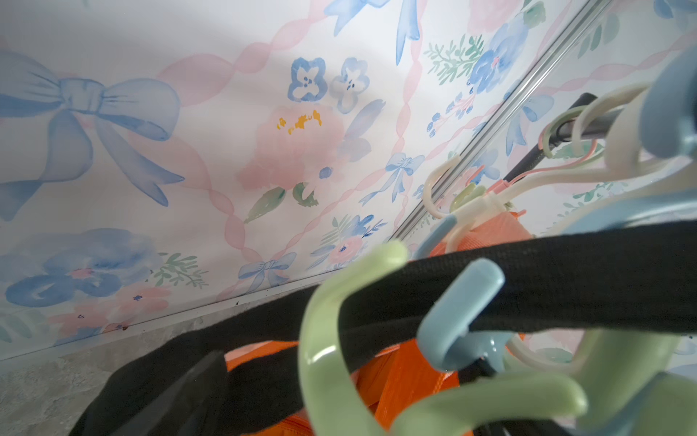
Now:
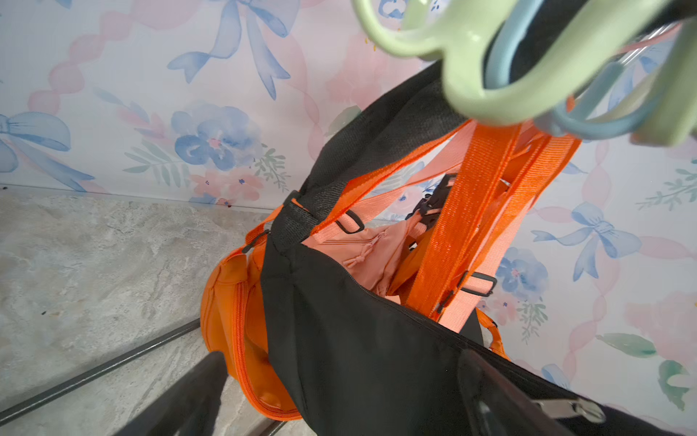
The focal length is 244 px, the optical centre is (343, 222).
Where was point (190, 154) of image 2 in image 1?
[40, 297]
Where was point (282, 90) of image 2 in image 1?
[176, 194]
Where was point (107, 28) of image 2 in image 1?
out of view
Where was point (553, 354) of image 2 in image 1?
hidden
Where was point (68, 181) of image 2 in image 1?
out of view
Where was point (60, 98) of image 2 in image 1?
out of view
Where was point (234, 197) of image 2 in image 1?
[130, 316]
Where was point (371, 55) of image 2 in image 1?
[288, 138]
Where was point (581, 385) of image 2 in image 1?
hidden
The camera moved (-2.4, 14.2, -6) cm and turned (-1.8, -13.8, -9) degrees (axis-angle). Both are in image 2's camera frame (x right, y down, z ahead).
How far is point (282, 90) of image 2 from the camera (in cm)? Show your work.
Same point in image 1: (176, 194)
Lens distortion: small, but non-square pixels can throw off triangulation
Depth by eye ≈ 42.9 cm
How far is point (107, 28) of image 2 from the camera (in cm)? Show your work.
Same point in image 1: out of view, so can't triangulate
Depth by eye ≈ 30.4 cm
